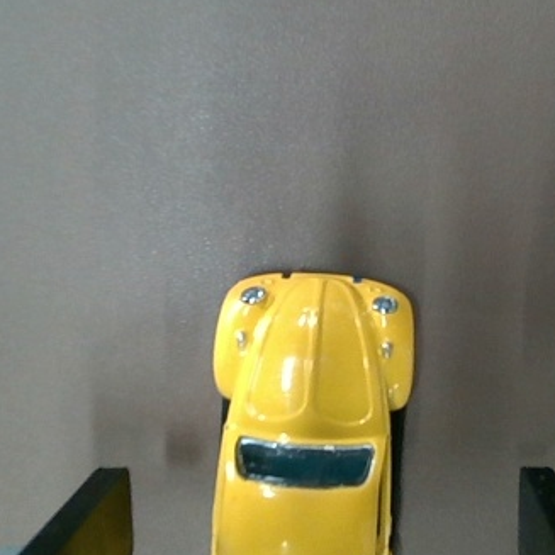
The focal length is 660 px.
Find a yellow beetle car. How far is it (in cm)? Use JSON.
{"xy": [313, 355], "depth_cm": 14.4}
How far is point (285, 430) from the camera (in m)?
0.141
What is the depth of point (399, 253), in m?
0.173
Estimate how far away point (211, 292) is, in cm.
17.3
